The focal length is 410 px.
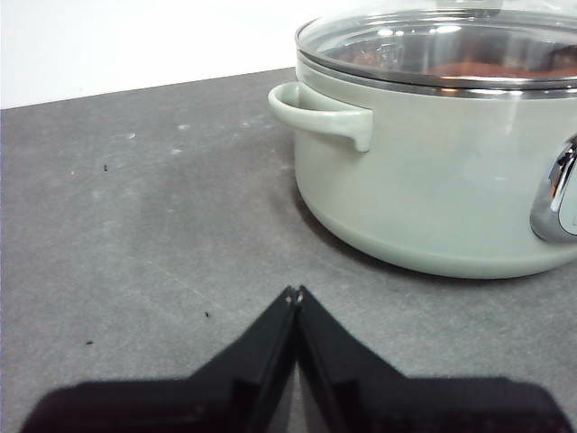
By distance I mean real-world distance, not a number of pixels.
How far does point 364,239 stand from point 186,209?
18.1 cm

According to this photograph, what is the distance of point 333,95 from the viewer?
9.48 inches

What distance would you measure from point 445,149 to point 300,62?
0.116 meters

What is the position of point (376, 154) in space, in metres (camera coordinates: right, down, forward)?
(0.046, -0.036, 0.233)

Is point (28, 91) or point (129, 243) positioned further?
point (28, 91)

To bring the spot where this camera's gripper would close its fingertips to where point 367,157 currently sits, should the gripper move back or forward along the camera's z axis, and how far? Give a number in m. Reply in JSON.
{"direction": "forward", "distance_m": 0.106}

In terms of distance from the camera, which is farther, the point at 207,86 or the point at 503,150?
the point at 207,86

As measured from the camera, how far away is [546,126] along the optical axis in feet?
0.652

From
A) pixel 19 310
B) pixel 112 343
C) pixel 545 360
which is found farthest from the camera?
pixel 19 310

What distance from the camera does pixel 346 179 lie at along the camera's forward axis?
0.258 metres

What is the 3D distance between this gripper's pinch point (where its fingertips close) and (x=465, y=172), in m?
0.133

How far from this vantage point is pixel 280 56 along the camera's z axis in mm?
745

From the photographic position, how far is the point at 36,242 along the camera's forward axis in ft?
1.134

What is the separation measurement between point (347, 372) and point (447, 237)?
18.0cm

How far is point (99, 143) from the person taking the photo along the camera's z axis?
0.508m

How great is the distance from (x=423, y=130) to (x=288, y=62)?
1.967 ft

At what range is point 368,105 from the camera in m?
0.223

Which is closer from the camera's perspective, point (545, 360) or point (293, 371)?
point (293, 371)

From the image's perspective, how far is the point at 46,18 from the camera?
596 mm

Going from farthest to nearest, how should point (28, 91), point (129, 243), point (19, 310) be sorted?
point (28, 91), point (129, 243), point (19, 310)

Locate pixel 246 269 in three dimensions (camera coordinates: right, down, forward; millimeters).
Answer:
(-37, 39, 307)

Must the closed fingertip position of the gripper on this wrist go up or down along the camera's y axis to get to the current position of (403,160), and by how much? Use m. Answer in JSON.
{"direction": "up", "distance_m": 0.058}

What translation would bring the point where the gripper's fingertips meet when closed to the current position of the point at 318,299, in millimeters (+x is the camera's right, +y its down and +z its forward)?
(16, 29, 145)

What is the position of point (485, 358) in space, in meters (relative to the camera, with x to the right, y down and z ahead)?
(0.108, 0.081, 0.234)

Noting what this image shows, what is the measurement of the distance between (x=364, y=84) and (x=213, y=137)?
318mm

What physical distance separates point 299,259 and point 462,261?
0.117 m

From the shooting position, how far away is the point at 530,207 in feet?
0.727
